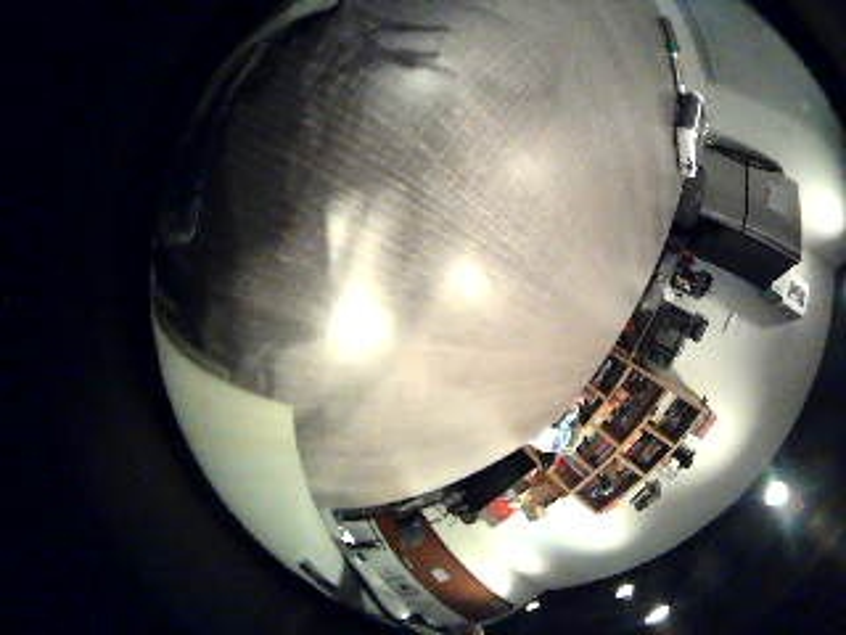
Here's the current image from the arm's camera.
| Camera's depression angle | 53 deg |
